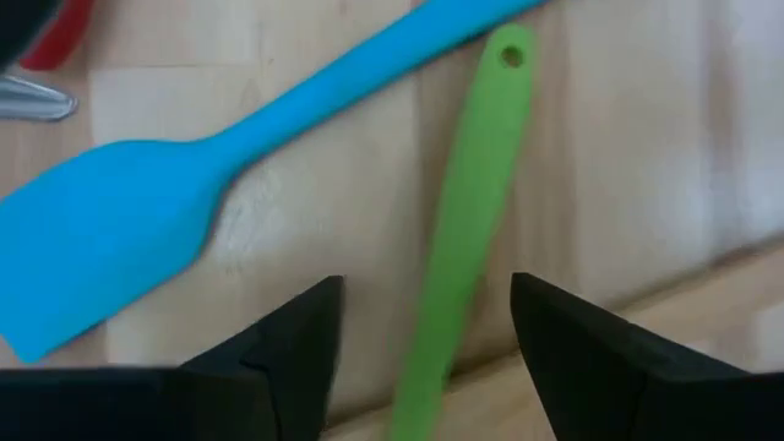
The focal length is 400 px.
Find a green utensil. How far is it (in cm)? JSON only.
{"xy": [496, 110], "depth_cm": 10.6}
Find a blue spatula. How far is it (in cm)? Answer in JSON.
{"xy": [104, 224], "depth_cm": 10.0}
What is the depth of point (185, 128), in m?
0.107
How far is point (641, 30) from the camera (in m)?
0.120
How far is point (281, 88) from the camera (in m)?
0.109
